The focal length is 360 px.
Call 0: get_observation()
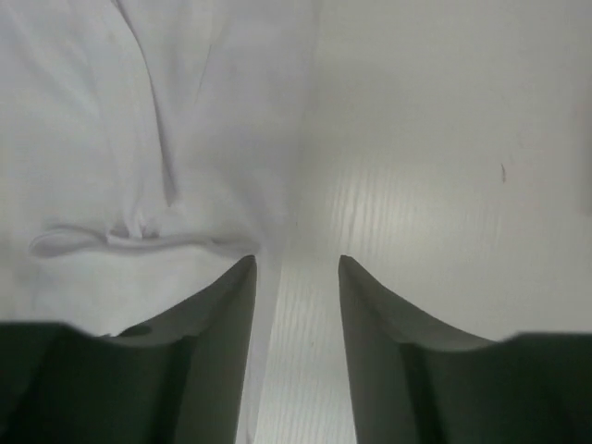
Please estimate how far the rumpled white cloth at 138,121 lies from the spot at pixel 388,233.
As the crow flies, the rumpled white cloth at 138,121 to the spot at pixel 388,233 is 20.2 cm.

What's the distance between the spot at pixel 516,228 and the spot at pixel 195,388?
Going straight from the spot at pixel 516,228 to the spot at pixel 195,388 covers 27.6 cm.

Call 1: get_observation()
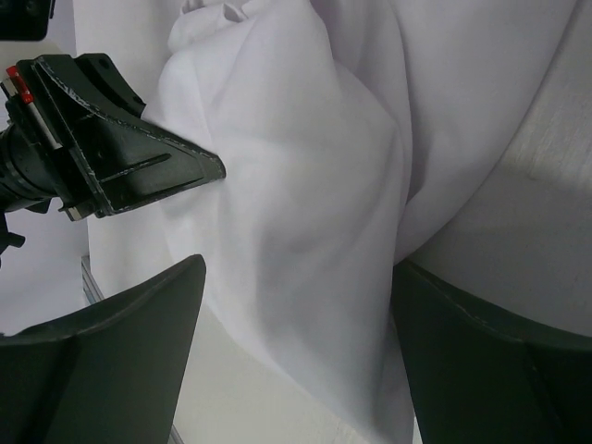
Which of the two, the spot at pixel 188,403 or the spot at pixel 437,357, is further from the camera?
Between the spot at pixel 188,403 and the spot at pixel 437,357, the greater distance from the camera belongs to the spot at pixel 188,403.

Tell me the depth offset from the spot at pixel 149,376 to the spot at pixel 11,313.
From the camera, the spot at pixel 11,313 is more distant than the spot at pixel 149,376 by 57.1 cm.

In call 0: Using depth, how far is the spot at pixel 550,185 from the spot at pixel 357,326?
From the spot at pixel 550,185 to the spot at pixel 357,326 it is 24.3 cm.

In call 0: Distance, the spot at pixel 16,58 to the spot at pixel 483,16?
The segment joining the spot at pixel 16,58 and the spot at pixel 483,16 has a length of 32.9 cm.

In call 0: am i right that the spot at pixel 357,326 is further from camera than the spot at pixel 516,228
No

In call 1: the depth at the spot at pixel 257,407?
The spot at pixel 257,407 sits 25.6 cm from the camera.

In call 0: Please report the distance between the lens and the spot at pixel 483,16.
Along the camera's viewing axis, the spot at pixel 483,16 is 25.0 cm out.

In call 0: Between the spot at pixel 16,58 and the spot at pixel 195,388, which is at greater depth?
Measured from the camera, the farther of the spot at pixel 16,58 and the spot at pixel 195,388 is the spot at pixel 16,58.

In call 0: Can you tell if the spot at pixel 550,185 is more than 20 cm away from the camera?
Yes

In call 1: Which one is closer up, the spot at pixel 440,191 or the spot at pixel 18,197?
Checking the spot at pixel 440,191 against the spot at pixel 18,197, the one with less depth is the spot at pixel 440,191.

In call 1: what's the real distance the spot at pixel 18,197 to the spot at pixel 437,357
The straight-line distance between the spot at pixel 18,197 and the spot at pixel 437,357 is 29.3 cm.

